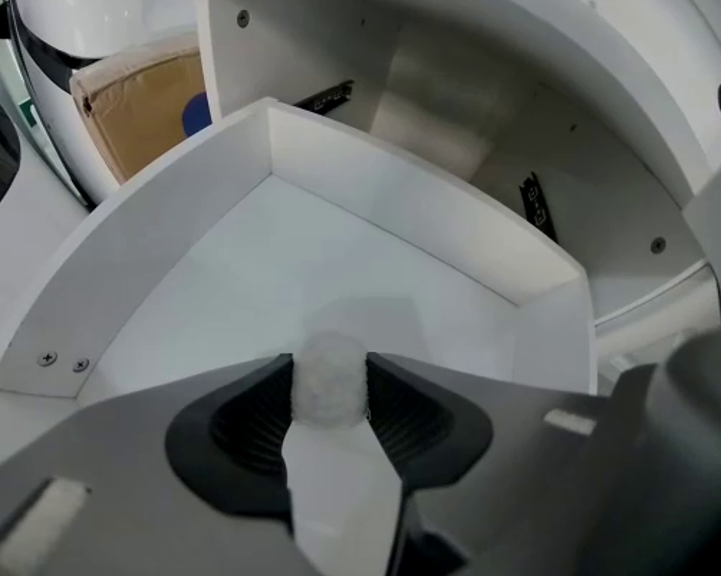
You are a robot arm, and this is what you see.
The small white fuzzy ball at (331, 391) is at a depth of 99 millimeters.
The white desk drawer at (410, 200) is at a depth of 173 millimeters.
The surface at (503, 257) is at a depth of 179 millimeters.
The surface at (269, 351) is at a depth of 140 millimeters.
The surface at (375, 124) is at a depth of 416 millimeters.
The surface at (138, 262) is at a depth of 99 millimeters.
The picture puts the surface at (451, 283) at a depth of 201 millimeters.
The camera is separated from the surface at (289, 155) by 172 millimeters.
